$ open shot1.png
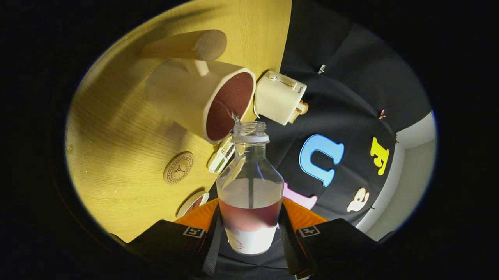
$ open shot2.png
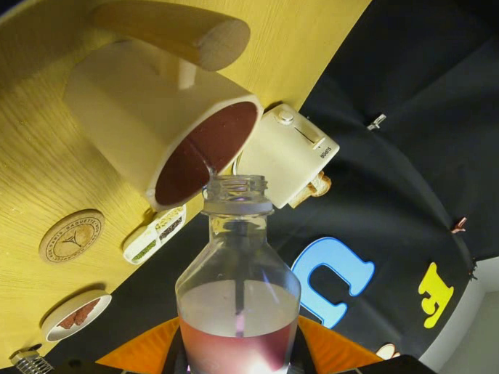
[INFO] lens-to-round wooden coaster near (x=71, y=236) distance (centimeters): 20.2
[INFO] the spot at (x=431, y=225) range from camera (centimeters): 92.6
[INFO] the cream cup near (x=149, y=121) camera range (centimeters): 8.6
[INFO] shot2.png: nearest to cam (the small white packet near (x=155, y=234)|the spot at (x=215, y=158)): spot at (x=215, y=158)
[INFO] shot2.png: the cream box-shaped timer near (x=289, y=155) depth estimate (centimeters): 44.1
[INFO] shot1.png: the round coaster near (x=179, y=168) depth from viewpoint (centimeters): 23.5
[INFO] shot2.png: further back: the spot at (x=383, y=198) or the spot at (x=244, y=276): spot at (x=383, y=198)
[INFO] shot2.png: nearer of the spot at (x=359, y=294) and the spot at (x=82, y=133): spot at (x=82, y=133)
